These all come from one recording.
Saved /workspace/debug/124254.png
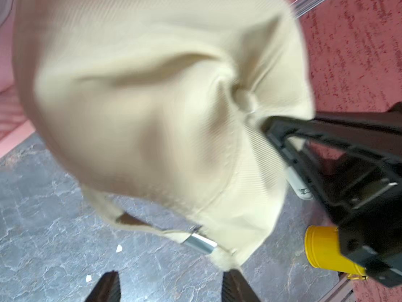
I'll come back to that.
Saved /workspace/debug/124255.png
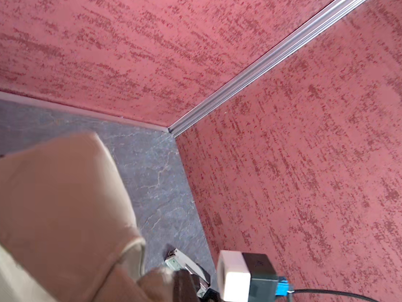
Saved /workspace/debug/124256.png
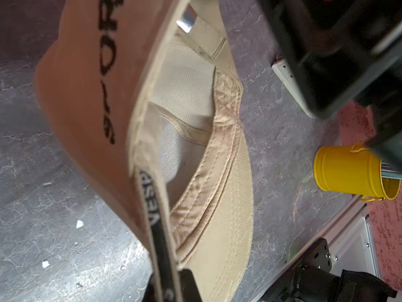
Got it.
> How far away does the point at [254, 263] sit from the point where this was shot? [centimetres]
43.9
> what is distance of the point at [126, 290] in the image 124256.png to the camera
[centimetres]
29.8
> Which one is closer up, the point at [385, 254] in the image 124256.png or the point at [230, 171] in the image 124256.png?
point at [230, 171] in the image 124256.png
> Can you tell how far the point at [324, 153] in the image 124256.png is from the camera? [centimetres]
55.0
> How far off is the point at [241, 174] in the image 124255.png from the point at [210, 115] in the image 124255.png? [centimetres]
21.9
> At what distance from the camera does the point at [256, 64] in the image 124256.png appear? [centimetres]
45.0
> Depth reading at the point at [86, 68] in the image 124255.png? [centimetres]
50.7
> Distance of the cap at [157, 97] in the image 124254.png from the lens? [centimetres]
9.6
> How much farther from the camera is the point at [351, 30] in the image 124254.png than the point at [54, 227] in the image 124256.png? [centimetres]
44.5
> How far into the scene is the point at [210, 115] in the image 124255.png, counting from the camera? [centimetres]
85.6
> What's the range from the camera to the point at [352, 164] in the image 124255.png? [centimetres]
63.8
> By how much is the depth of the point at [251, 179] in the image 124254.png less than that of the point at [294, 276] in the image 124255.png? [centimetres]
56.1
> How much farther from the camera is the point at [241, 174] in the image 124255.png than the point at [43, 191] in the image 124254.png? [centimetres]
51.1
